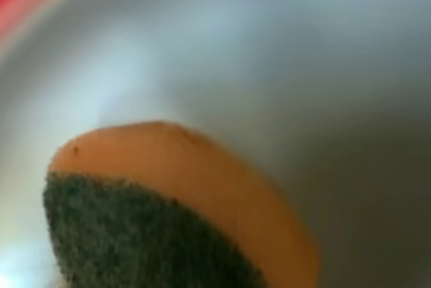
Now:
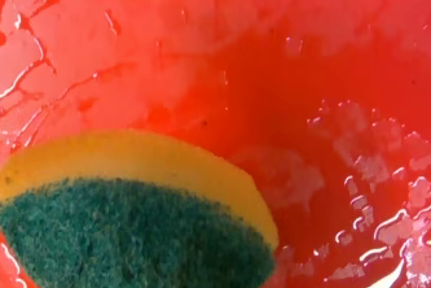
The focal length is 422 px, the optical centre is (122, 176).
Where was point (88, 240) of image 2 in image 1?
moved
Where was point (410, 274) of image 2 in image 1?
out of view
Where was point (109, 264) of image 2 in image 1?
moved
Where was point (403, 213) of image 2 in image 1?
out of view
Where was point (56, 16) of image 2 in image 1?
out of view
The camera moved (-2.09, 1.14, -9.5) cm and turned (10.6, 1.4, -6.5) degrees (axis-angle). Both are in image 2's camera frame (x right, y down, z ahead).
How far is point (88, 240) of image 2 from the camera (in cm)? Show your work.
In image 1: it moved, so can't triangulate
Depth ≈ 7.5 cm
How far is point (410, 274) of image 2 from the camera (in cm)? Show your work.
In image 1: out of view, so can't triangulate
Depth ≈ 19.5 cm
